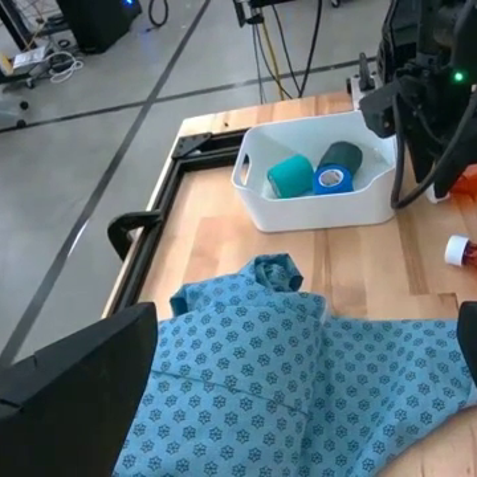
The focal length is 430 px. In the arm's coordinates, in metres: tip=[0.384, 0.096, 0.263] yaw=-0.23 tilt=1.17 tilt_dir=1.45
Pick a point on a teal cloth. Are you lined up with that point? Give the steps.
Teal cloth: at (294, 358)
Where the gripper would land if it went straight down: below the image
Gap right in the image ≈ -0.046 m
Gap up in the image ≈ 0.117 m
Image right, in the arm's axes = (cos(yaw), sin(yaw)) = (cos(-0.23), sin(-0.23)) = (0.974, -0.228)
Image up, in the arm's axes = (-sin(yaw), cos(yaw)) = (0.228, 0.974)
Move = gap right × image right + gap up × image up = -0.046 × (0.974, -0.228) + 0.117 × (0.228, 0.974) = (-0.018, 0.124) m
New position = tip + move = (0.384, 0.096) + (-0.018, 0.124) = (0.366, 0.220) m
Length of the move = √((-0.018)² + 0.124²) = 0.125 m
Lined up (within 0.02 m)? 0.125 ≥ 0.02, so no
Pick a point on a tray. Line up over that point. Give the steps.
Tray: at (317, 212)
Where the gripper would land if it went straight down: below the image
Gap right in the image ≈ -0.017 m
Gap up in the image ≈ 0.326 m
Image right, in the arm's axes = (cos(yaw), sin(yaw)) = (cos(-0.23), sin(-0.23)) = (0.974, -0.228)
Image up, in the arm's axes = (-sin(yaw), cos(yaw)) = (0.228, 0.974)
Move = gap right × image right + gap up × image up = -0.017 × (0.974, -0.228) + 0.326 × (0.228, 0.974) = (0.058, 0.321) m
New position = tip + move = (0.384, 0.096) + (0.058, 0.321) = (0.442, 0.417) m
Length of the move = √(0.058² + 0.321²) = 0.326 m
Lined up already (within 0.02 m)? 0.326 ≥ 0.02, so no
